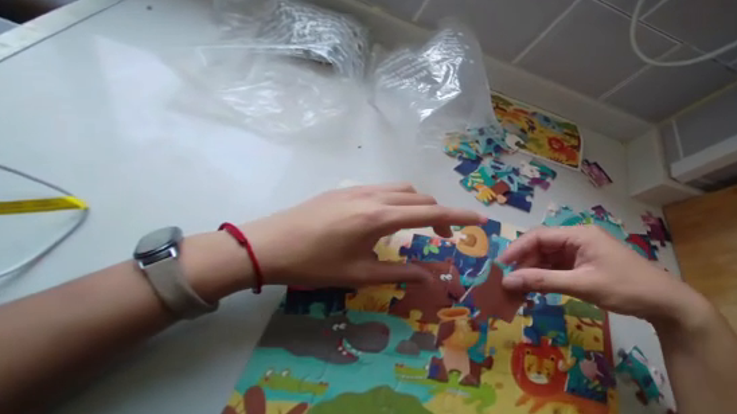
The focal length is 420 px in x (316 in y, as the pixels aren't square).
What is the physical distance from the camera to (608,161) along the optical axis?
1.792 ft

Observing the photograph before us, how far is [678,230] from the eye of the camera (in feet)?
1.648

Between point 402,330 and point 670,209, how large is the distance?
16.77 inches

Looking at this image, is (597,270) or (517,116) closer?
(597,270)

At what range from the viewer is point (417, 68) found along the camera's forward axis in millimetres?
392

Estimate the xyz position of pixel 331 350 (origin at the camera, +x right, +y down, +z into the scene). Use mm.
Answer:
(-21, 133, 353)

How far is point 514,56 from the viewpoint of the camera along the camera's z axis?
0.489 meters

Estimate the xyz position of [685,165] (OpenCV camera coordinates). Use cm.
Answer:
(40.8, -6.2, 46.4)

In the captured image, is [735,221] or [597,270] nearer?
[597,270]

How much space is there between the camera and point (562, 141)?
53.2 cm

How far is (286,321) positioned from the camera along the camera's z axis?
352 mm

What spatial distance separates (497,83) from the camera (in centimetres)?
54.1

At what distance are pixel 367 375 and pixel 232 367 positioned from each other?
90 mm

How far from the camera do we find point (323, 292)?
1.200 feet

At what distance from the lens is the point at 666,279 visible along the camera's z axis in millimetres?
274

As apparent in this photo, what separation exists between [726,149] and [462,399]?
45.1cm

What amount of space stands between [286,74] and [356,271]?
296 millimetres

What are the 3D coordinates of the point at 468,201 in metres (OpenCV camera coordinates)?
(0.108, -0.007, 0.451)

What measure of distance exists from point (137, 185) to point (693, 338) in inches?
16.74

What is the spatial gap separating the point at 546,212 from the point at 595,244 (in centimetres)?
18.2
